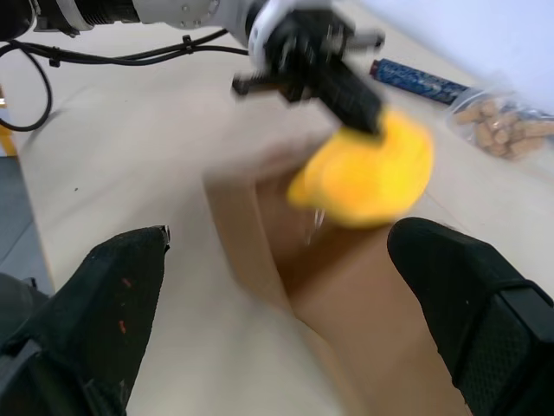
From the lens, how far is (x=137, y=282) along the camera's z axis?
76 mm

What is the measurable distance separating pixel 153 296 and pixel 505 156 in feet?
1.949

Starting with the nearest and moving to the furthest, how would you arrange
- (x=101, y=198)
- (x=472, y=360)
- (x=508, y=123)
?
1. (x=472, y=360)
2. (x=101, y=198)
3. (x=508, y=123)

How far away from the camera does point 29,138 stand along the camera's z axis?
374mm

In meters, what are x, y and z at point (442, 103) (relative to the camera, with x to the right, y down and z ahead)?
(0.308, -0.179, 0.596)

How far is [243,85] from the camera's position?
0.716ft

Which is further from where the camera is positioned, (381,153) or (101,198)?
(101,198)

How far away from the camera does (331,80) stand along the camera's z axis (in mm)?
213

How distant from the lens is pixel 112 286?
66 mm

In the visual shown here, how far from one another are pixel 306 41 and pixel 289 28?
1.4 cm

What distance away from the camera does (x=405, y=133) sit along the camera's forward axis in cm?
21.0

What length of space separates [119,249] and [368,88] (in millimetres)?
191

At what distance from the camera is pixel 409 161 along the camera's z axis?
0.208 meters

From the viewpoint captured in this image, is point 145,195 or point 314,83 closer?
point 314,83

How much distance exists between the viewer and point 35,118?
1.291ft

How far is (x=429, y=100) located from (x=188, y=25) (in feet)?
1.589

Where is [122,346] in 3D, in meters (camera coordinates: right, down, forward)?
(-0.030, 0.029, 0.068)

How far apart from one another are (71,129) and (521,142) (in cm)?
61.8

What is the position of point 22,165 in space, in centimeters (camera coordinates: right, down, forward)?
(-25.7, -4.1, 35.0)

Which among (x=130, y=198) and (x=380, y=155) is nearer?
(x=380, y=155)

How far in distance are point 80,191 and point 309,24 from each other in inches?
10.70

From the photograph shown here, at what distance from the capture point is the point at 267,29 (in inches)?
8.58

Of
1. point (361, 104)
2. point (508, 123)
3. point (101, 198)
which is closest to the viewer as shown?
point (361, 104)
